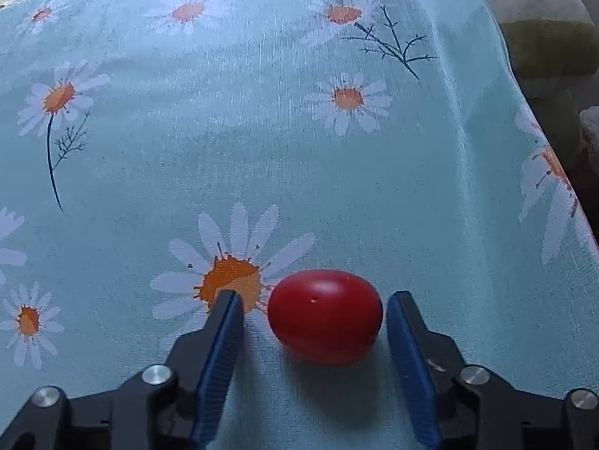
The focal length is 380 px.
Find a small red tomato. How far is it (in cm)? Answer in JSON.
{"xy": [326, 316], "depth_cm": 10.6}
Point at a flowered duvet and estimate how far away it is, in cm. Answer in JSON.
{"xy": [162, 136], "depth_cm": 16.6}
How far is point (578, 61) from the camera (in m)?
0.394
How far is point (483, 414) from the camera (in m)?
0.063
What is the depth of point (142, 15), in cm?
21.8
